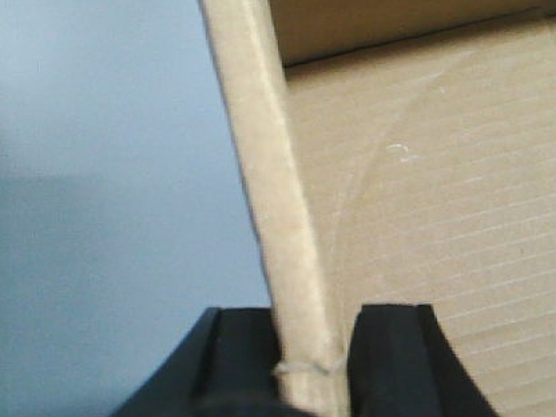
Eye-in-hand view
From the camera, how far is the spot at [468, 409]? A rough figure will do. 9 cm from the camera.
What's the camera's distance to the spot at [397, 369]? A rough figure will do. I'd estimate 9 cm.
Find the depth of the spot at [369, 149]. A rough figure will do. Maybe 31 cm.
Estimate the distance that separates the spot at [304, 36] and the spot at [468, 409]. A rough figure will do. Close to 25 cm.
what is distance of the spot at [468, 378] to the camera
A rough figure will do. I'd estimate 9 cm.
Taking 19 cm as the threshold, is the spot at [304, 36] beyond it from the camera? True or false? True.
